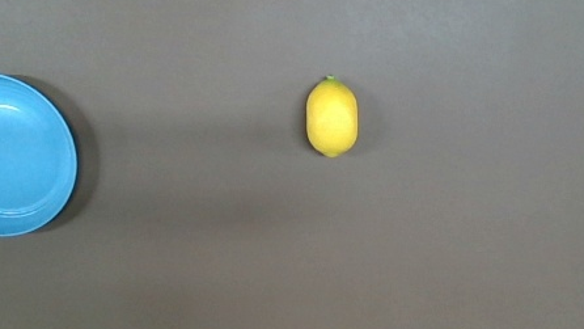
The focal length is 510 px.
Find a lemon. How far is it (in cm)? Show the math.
Location: (331, 102)
Edges: (332, 76), (332, 156)
Apparent size = 156 - 76 = 80 px
True size: about 9.0 cm
Depth = focal length * true size / apparent size = 510 * 9.0 / 80 = 57.4 cm
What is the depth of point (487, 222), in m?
0.642
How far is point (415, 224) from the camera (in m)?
0.642
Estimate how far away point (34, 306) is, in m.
0.660
